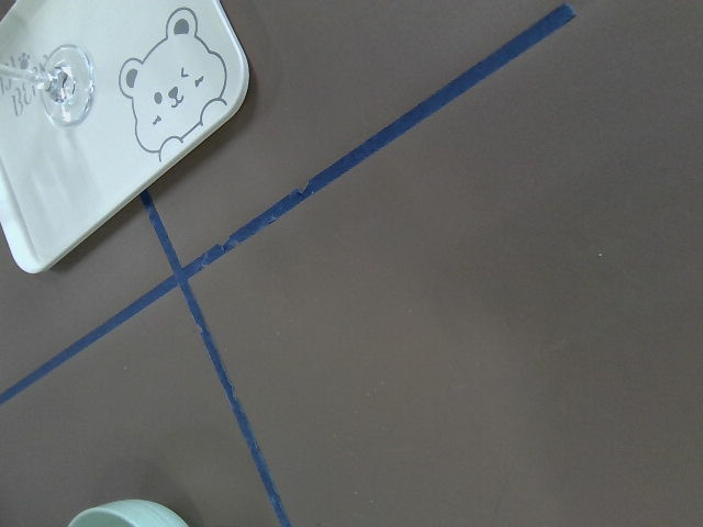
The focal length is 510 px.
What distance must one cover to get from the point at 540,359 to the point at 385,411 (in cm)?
10.7

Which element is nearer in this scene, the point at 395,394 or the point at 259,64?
the point at 395,394

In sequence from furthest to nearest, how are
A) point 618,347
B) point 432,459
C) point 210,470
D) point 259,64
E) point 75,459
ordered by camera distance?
1. point 75,459
2. point 210,470
3. point 259,64
4. point 432,459
5. point 618,347

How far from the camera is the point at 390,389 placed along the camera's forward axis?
0.334m

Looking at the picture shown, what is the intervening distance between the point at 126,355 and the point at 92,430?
0.298ft

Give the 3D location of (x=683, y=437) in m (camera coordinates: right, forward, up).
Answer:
(0.172, 0.263, -0.091)

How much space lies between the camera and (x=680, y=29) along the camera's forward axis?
25.2cm

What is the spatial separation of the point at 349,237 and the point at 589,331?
15.5cm

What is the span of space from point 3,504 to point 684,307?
2.159ft

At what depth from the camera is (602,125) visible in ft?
0.886

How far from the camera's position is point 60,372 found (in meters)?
0.483

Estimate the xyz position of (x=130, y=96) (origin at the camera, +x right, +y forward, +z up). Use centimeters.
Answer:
(-18.3, 41.6, 13.6)

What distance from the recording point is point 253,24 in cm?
36.2

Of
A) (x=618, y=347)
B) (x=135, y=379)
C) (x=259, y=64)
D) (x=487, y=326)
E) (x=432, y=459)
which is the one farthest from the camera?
(x=135, y=379)

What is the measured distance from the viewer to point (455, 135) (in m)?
0.304

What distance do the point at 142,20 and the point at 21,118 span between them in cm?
17.4

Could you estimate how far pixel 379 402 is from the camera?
338 millimetres

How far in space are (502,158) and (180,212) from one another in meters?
0.250

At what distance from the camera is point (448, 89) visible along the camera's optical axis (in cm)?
30.4

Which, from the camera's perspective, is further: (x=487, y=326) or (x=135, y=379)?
(x=135, y=379)

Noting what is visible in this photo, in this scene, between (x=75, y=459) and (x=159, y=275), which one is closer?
(x=159, y=275)

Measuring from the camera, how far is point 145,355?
1.417 feet

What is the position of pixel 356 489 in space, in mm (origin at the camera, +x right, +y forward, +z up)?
(2, 350, -157)
